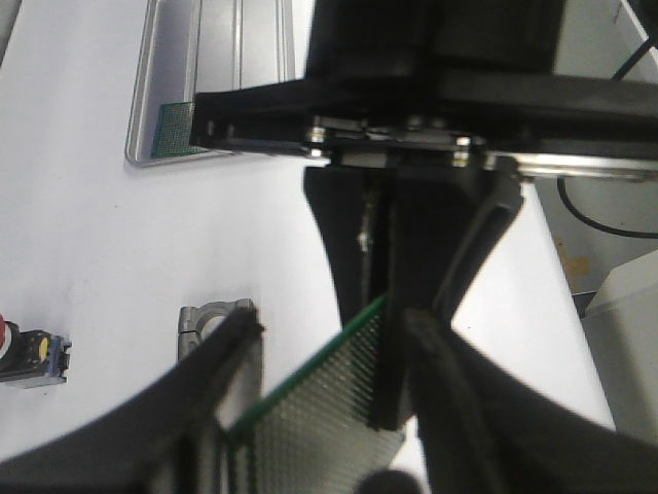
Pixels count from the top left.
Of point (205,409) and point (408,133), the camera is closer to point (205,409).
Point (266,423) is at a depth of 3.6 inches.
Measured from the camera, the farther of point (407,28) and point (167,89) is point (167,89).
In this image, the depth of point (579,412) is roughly 12.1 inches.
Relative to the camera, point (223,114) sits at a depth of 6.1 inches.
